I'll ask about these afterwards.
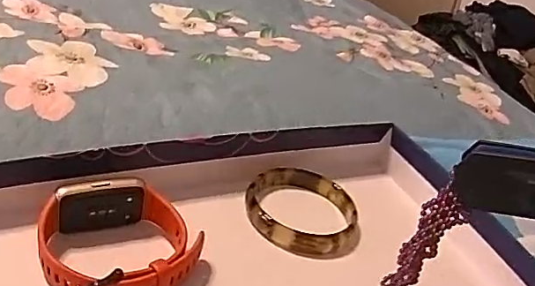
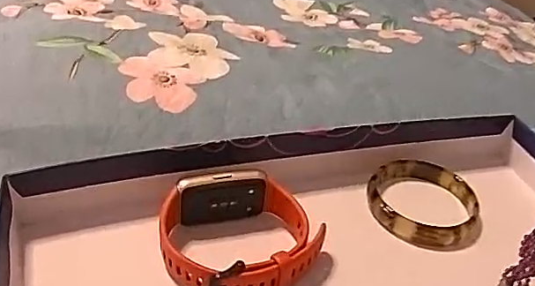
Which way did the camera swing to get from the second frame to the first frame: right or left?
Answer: right
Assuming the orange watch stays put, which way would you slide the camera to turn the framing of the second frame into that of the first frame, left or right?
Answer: right
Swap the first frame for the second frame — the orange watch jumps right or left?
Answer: right
